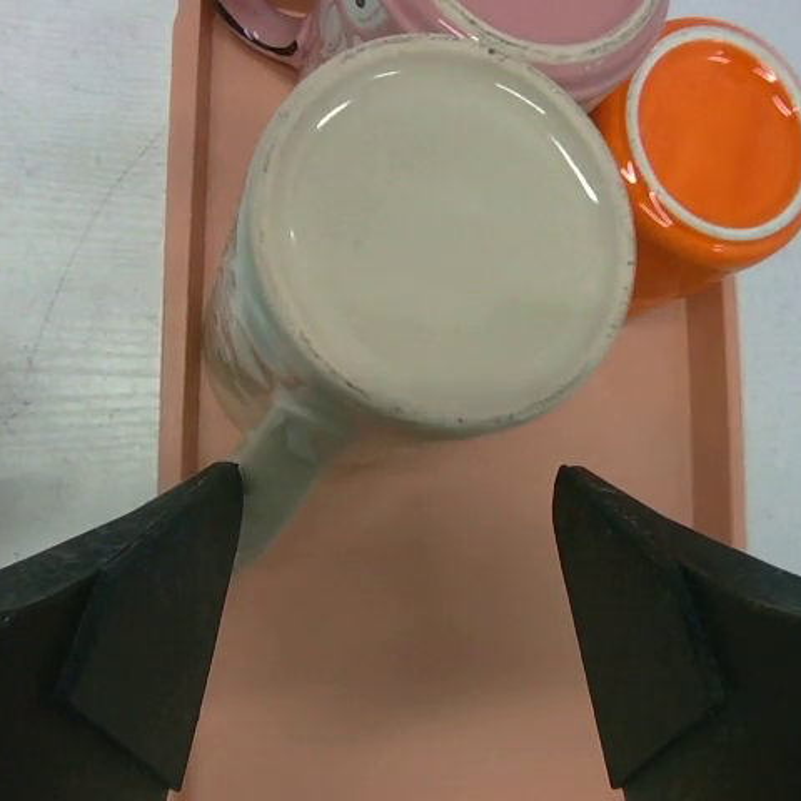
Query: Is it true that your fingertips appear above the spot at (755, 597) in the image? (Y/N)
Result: Y
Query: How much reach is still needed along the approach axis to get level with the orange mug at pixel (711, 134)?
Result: approx. 11.1 cm
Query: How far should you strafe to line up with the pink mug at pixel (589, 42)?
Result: 4.5 cm to the right
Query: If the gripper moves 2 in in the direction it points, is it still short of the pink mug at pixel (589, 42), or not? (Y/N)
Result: Y
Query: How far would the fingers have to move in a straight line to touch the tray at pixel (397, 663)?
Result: approx. 13.2 cm
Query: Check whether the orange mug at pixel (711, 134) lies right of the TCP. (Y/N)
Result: Y
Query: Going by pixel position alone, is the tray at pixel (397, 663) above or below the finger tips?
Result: below
